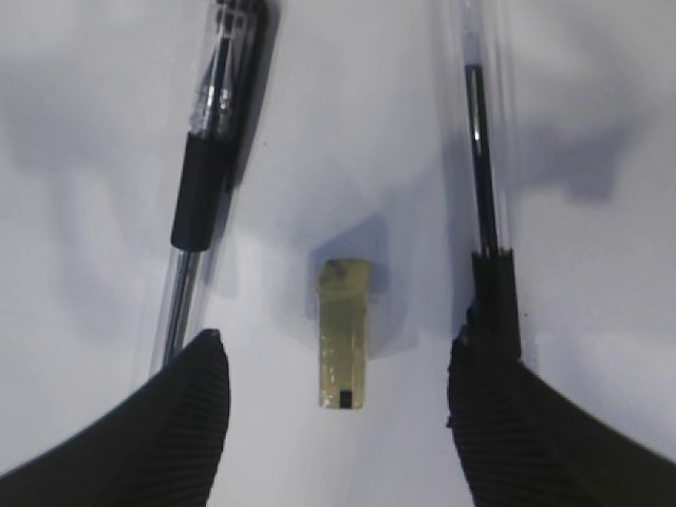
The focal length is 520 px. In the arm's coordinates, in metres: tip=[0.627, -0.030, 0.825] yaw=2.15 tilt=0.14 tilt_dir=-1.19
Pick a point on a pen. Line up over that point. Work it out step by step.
Pen: at (206, 180)
Going straight down, the gripper lands at: (336, 333)
Gap right in the image: about -0.035 m
Gap up in the image: about 0.032 m
Image right, in the arm's axes = (cos(yaw), sin(yaw)) = (cos(2.15), sin(2.15)) = (-0.547, 0.837)
Image up, in the arm's axes = (-sin(yaw), cos(yaw)) = (-0.837, -0.547)
Move = gap right * image right + gap up * image up = -0.035 * (-0.547, 0.837) + 0.032 * (-0.837, -0.547) = (-0.008, -0.047) m
New position = tip + move = (0.627, -0.030) + (-0.008, -0.047) = (0.619, -0.077) m
Distance to move = sqrt((-0.008)^2 + (-0.047)^2) = 0.048 m
Lined up before the move (within 0.02 m)? 0.048 >= 0.02, so no
